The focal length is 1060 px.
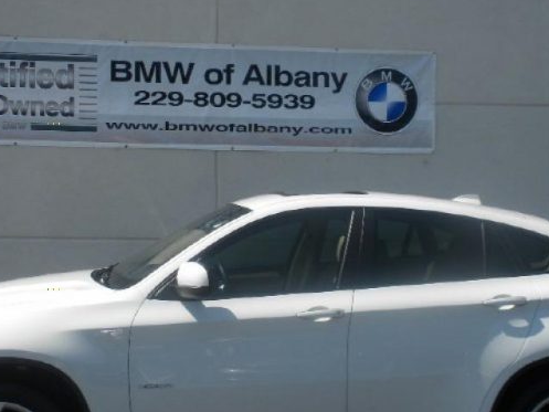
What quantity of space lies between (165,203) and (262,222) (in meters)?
3.75

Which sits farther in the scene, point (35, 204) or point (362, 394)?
point (35, 204)

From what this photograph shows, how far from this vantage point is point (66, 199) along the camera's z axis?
9244mm

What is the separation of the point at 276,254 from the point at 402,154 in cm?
422

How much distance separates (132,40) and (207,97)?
82 centimetres

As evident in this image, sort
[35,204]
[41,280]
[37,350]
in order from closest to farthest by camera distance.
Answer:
[37,350], [41,280], [35,204]

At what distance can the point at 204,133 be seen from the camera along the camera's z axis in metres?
9.40

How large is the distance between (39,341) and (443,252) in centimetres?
220

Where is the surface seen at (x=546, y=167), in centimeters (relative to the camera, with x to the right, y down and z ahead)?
(252, -36, 985)

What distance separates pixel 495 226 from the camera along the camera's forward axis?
586 cm

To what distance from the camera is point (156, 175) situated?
934 centimetres

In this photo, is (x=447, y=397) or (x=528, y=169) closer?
(x=447, y=397)

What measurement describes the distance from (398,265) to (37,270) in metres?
4.43

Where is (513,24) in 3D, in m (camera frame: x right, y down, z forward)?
(2.20, -1.67, 9.83)

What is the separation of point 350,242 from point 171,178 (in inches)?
154

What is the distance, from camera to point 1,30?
9.18 m

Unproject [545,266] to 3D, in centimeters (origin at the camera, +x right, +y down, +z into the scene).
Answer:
(149, 33, 581)

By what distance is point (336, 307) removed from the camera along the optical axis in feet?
18.0

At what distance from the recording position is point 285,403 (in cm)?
540

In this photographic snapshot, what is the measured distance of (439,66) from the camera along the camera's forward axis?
31.9 feet

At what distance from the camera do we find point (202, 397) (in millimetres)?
5334

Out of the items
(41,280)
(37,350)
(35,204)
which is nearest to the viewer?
(37,350)

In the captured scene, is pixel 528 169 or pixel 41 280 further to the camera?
pixel 528 169
